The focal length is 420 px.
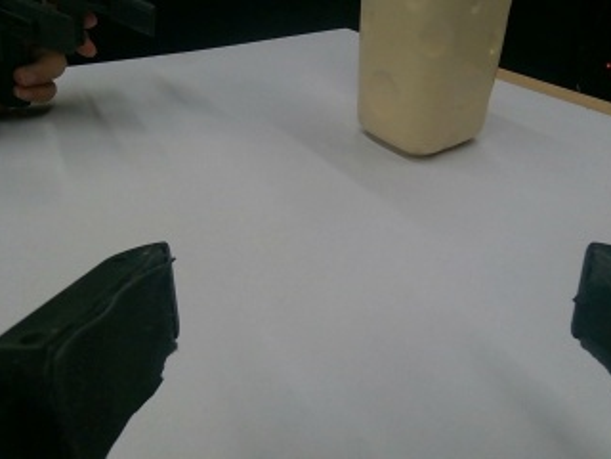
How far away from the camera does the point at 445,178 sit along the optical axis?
281 millimetres

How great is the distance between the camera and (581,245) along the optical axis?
0.22m

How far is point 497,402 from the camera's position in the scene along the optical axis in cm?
15.0

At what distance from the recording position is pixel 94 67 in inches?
19.45

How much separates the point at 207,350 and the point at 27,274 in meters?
0.11

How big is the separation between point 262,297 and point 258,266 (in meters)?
0.02

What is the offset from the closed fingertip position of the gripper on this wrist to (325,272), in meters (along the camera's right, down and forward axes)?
(-0.007, 0.015, 0.101)

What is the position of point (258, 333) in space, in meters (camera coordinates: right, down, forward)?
(-0.020, 0.045, 0.183)

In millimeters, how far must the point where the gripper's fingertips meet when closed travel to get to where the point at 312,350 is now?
78

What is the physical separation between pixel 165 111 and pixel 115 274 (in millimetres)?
346

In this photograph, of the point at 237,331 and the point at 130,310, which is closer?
the point at 130,310

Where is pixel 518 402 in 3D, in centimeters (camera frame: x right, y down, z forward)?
(8.0, 6.5, 14.9)

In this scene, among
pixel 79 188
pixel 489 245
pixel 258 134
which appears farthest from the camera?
pixel 258 134

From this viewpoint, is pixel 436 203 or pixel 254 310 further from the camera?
pixel 436 203

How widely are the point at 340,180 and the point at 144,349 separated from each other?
0.723ft

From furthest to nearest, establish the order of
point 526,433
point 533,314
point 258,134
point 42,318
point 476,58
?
1. point 258,134
2. point 476,58
3. point 533,314
4. point 526,433
5. point 42,318

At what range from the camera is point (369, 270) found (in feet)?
0.69

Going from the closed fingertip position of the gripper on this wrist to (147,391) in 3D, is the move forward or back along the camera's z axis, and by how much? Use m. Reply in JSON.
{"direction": "back", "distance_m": 0.032}

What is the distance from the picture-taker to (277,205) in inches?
10.36

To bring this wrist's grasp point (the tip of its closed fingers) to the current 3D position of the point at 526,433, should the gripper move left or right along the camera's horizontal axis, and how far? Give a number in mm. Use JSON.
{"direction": "right", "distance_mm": 60}

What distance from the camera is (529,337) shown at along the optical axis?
172 millimetres

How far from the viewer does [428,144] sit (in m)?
0.29

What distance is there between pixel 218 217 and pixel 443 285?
13.7cm

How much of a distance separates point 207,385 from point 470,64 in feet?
0.81

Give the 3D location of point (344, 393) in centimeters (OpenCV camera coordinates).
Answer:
(1.5, 6.2, 15.8)

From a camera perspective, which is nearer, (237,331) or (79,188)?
(237,331)

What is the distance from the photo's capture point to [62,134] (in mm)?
356
